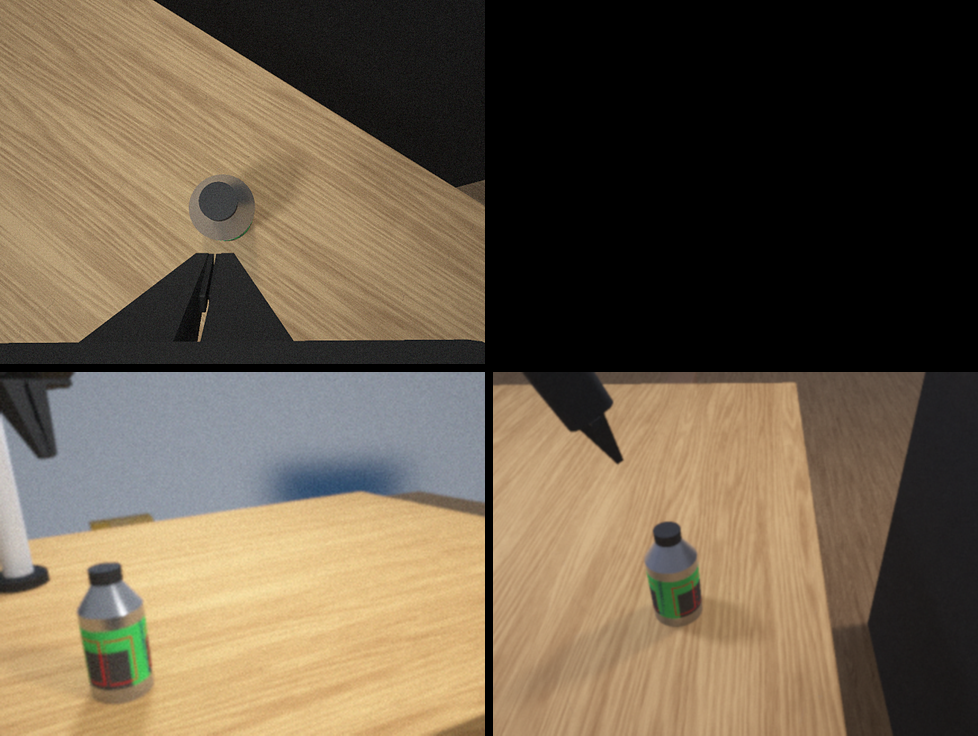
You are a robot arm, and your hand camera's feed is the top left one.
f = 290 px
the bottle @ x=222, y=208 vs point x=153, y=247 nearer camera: The bottle @ x=222, y=208
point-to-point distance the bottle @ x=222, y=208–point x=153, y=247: 155 millimetres
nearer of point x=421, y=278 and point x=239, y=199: Point x=239, y=199
